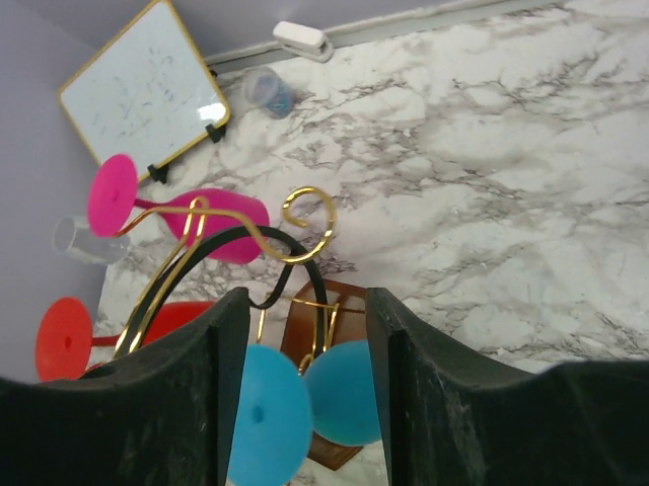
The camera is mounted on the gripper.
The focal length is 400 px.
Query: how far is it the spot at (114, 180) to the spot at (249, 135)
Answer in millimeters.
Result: 330 millimeters
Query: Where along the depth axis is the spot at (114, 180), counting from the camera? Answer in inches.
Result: 13.8 inches
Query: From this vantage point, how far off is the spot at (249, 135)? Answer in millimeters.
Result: 650 millimeters
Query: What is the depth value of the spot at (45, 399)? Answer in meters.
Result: 0.042 meters
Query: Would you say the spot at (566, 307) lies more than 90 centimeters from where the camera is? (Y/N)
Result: N
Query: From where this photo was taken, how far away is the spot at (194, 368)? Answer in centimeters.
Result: 8.4 centimeters
